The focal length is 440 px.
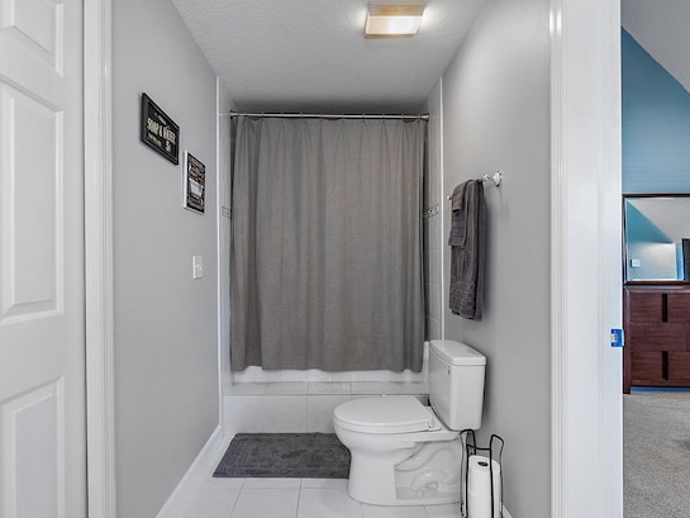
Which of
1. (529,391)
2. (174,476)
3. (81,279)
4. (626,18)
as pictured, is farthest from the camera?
(626,18)

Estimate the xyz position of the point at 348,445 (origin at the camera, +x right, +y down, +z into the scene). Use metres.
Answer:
(0.02, 0.89, 2.12)

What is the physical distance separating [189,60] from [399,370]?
2432 mm

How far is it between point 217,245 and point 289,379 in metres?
1.19

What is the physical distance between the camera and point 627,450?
8.59ft

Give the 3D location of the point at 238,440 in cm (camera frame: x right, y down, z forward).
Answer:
(-68, 115, 281)

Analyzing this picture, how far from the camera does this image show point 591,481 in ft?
4.58

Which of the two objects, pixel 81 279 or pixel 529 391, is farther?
pixel 529 391

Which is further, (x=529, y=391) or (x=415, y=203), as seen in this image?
(x=415, y=203)

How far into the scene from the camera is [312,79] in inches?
111

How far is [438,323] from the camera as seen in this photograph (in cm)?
293

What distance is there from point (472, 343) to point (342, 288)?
1.26 meters

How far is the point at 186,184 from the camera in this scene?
7.01 feet

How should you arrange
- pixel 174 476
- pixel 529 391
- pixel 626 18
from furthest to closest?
pixel 626 18, pixel 174 476, pixel 529 391

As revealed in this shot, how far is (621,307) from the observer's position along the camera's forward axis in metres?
1.43

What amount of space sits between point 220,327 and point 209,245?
22.9 inches

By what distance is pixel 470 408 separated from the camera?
6.57 feet

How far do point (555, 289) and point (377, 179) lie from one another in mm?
2031

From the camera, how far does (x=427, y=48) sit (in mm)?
2437

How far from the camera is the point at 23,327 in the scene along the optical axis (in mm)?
1088

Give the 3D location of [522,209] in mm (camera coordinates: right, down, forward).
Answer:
(658, -184, 1677)

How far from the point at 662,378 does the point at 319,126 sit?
3459 mm
